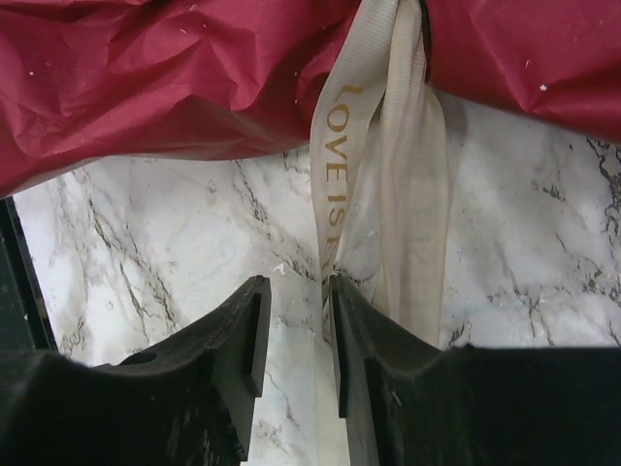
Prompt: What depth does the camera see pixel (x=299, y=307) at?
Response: 0.175 m.

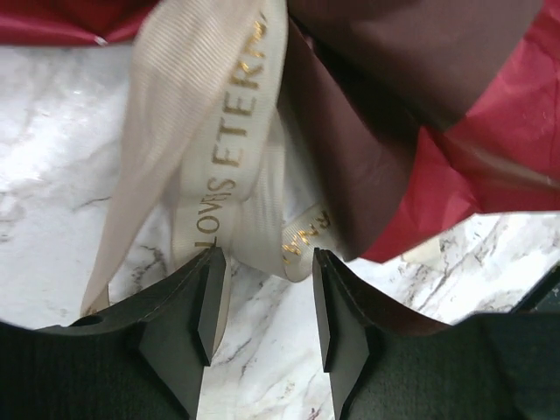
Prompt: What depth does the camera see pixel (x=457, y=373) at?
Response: 0.036 m.

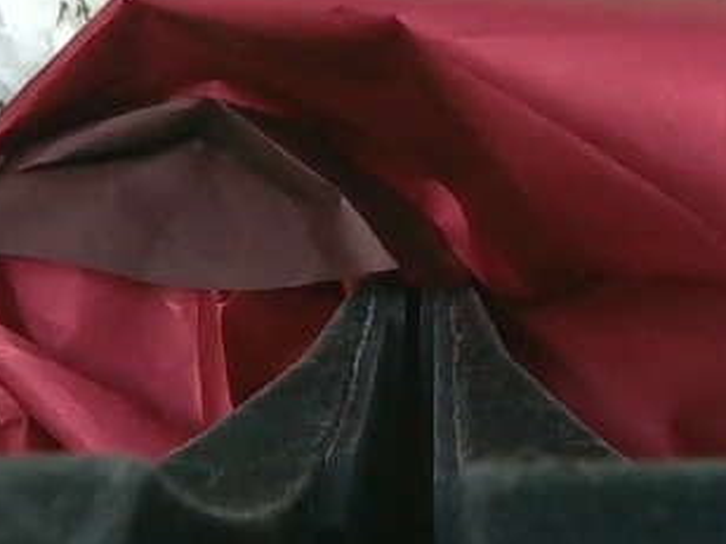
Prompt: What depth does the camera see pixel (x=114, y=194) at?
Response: 0.145 m.

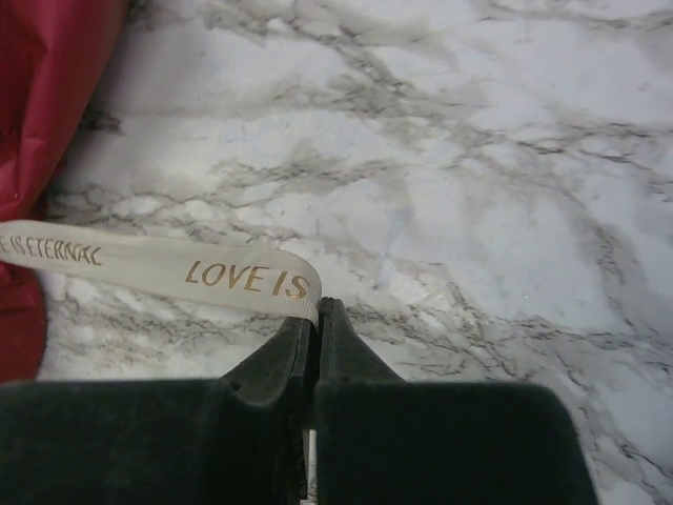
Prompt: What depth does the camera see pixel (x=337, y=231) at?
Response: 0.282 m.

